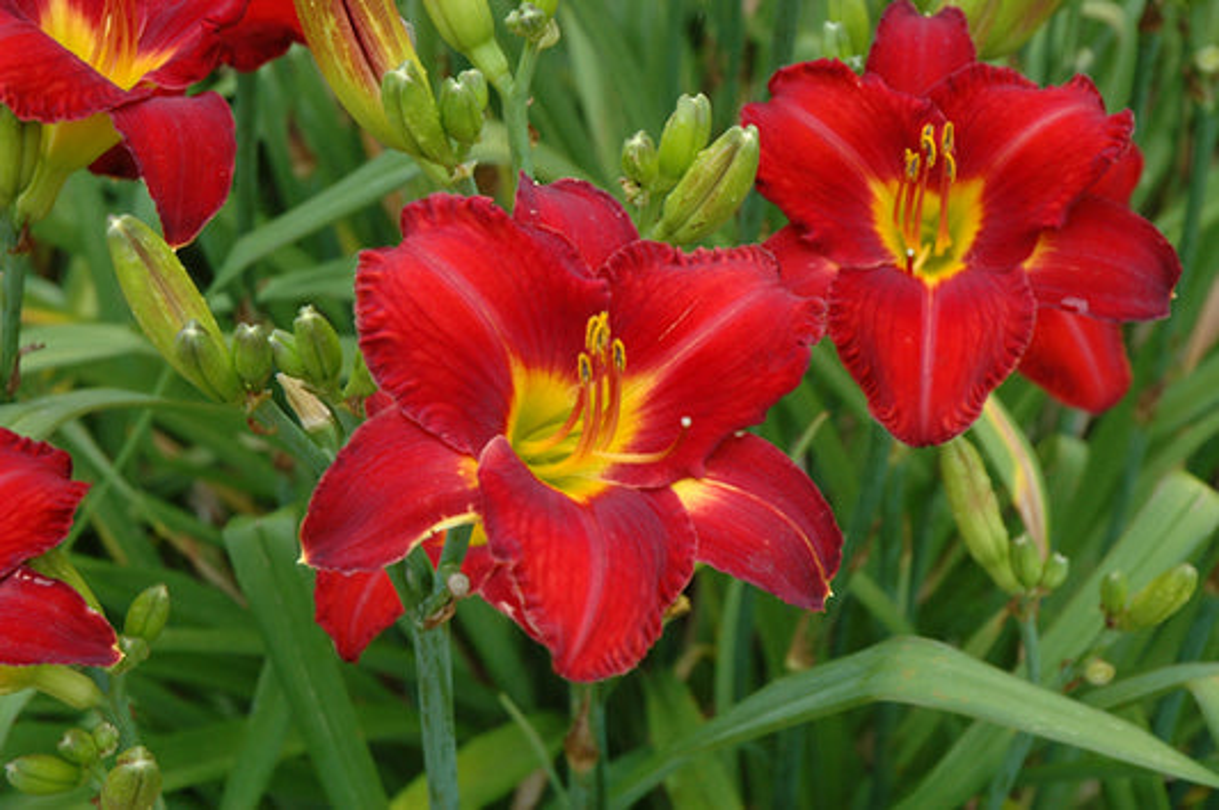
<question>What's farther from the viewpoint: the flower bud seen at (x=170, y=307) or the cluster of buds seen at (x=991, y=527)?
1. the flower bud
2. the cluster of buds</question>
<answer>2. the cluster of buds</answer>
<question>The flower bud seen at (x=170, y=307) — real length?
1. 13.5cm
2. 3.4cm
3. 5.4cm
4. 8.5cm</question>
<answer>3. 5.4cm</answer>
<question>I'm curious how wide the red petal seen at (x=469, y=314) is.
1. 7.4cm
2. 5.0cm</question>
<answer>2. 5.0cm</answer>
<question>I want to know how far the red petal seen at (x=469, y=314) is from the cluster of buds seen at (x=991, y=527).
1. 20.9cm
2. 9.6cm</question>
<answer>1. 20.9cm</answer>
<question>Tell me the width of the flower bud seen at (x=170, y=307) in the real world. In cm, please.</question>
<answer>1.7cm</answer>
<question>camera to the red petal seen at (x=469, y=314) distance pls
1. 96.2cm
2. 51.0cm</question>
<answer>2. 51.0cm</answer>
